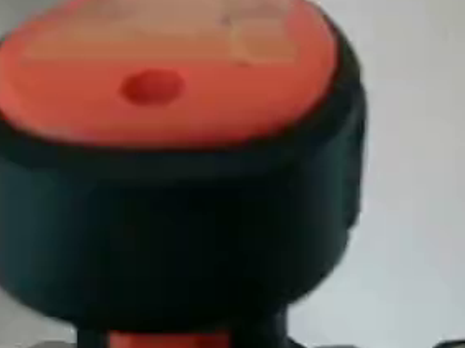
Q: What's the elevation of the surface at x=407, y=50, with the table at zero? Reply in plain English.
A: Its height is 0.0 cm.
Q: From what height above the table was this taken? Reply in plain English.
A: It's 25.7 cm up.
